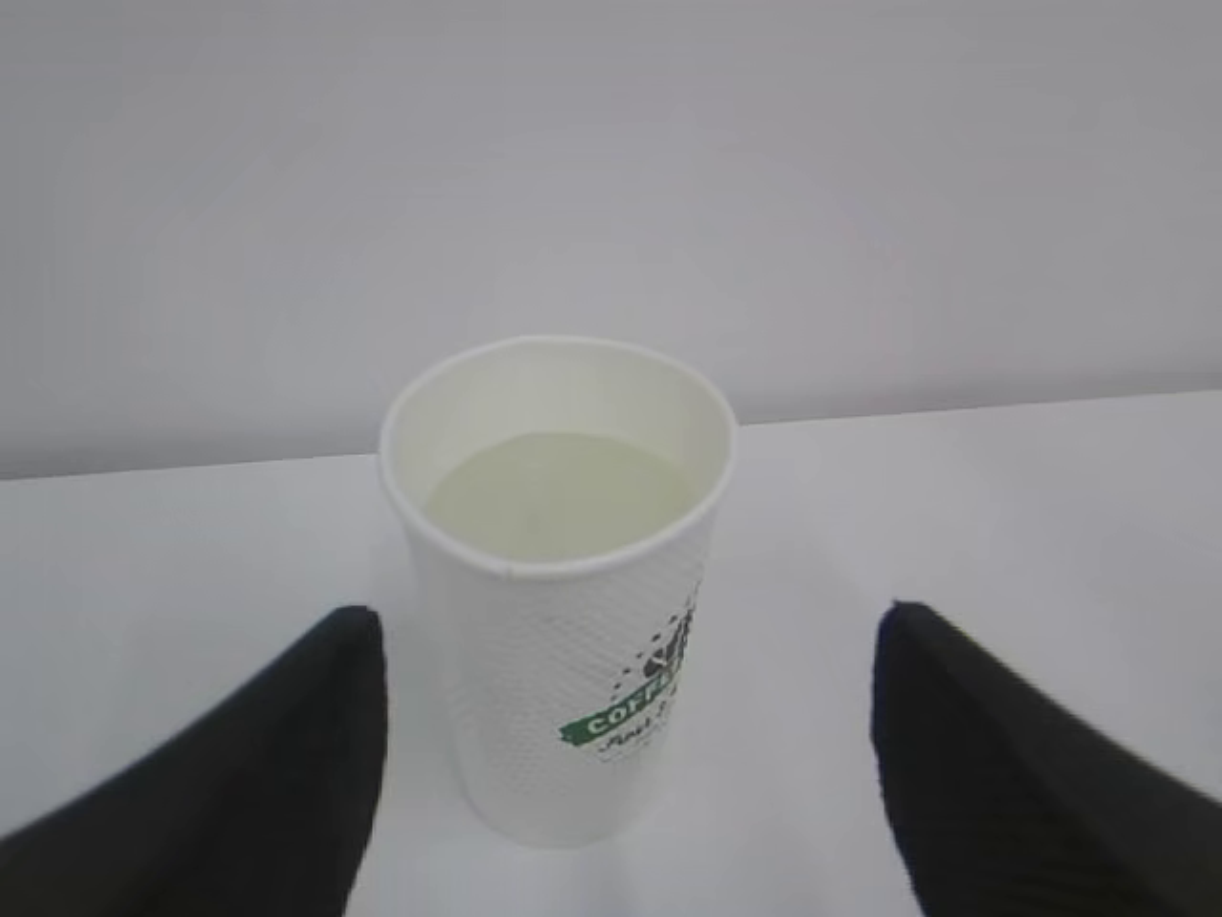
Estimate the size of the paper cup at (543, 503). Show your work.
Real size ≈ 12.8 cm
Opposite edges: (471, 802), (583, 339)
Size in the image = √((583 − 471)² + (802 − 339)²) = 476 px
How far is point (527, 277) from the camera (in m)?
0.380
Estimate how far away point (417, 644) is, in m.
0.309
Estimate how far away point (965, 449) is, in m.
0.412
